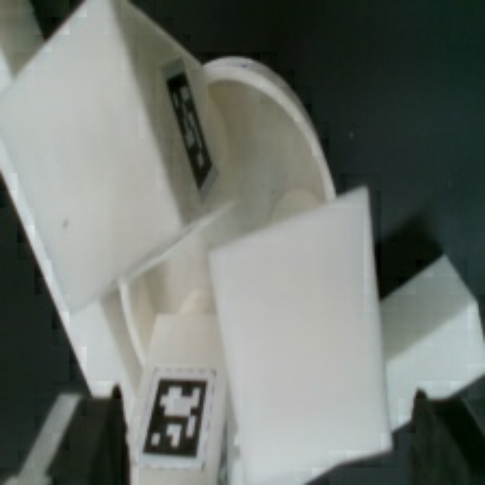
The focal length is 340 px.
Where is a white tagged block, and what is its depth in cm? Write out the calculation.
Pixel: (297, 302)
Edge pixels: (226, 348), (379, 331)
Apparent size = √((379 − 226)² + (348 − 331)²) = 154 px
Actual size ≈ 3.5 cm
Depth = focal length × actual size ÷ apparent size = 340 × 3.5 ÷ 154 = 7.7 cm
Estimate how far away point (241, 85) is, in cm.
15.4
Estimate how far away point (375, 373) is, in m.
0.078
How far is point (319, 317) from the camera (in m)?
0.078
